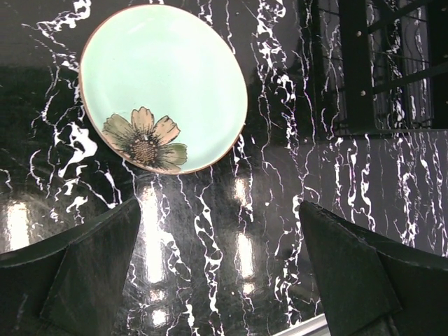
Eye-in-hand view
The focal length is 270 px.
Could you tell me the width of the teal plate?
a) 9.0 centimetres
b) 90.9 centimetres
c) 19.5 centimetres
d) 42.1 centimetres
c)

